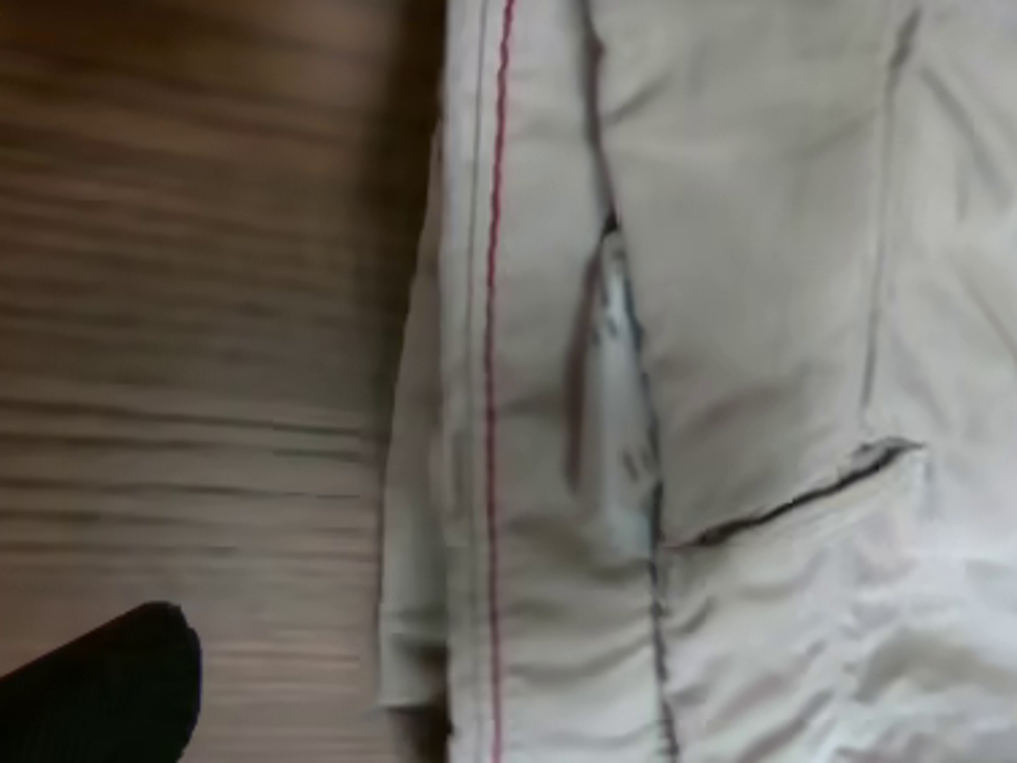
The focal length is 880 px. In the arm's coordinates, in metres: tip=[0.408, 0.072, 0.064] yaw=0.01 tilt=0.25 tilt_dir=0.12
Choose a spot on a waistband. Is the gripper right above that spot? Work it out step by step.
Waistband: at (431, 396)
Where the gripper would land: (521, 365)
Error right in the picture: about -0.016 m
Error up in the picture: about -0.007 m
Picture right, in the arm's axes = (cos(yaw), sin(yaw)) = (cos(0.01), sin(0.01)) = (1.000, 0.010)
Picture up, in the arm's axes = (-sin(yaw), cos(yaw)) = (-0.010, 1.000)
Move = error right * picture right + error up * picture up = -0.016 * (1.000, 0.010) + (-0.007) * (-0.010, 1.000) = (-0.016, -0.007) m
Goal = tip + move = (0.408, 0.072) + (-0.016, -0.007) = (0.392, 0.065) m
Distance to move = sqrt((-0.016)^2 + (-0.007)^2) = 0.017 m
Lined up (within 0.02 m)? 0.017 < 0.02, so yes
